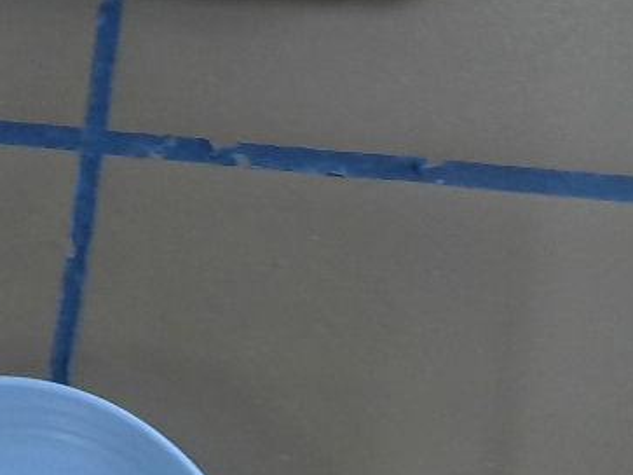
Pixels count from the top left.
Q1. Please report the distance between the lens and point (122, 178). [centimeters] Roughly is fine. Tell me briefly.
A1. Relative to the camera, point (122, 178) sits at a depth of 32 cm.

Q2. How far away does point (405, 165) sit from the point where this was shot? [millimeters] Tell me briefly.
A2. The camera sees point (405, 165) at a depth of 313 mm.

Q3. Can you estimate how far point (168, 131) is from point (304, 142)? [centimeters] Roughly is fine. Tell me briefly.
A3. The estimated distance from point (168, 131) to point (304, 142) is 5 cm.

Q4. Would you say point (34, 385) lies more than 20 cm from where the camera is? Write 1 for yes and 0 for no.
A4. 1

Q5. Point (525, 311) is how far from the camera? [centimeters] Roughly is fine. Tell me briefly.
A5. Point (525, 311) is at a depth of 30 cm.

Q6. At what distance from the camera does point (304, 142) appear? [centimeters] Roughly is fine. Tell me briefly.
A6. The camera sees point (304, 142) at a depth of 32 cm.

